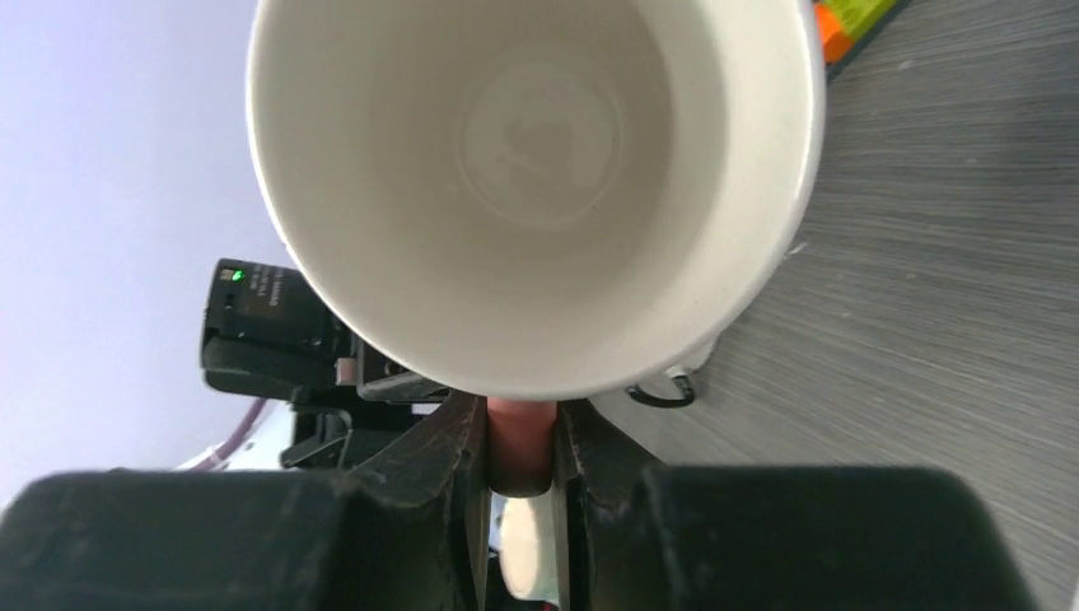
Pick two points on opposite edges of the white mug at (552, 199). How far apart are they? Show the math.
Physical size: about 7.8 cm
Opposite edges: (265, 199), (807, 199)
Size in pixels = 807 - 265 = 542 px
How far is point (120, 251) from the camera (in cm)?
65.7
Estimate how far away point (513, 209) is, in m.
0.123
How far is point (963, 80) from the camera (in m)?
0.282
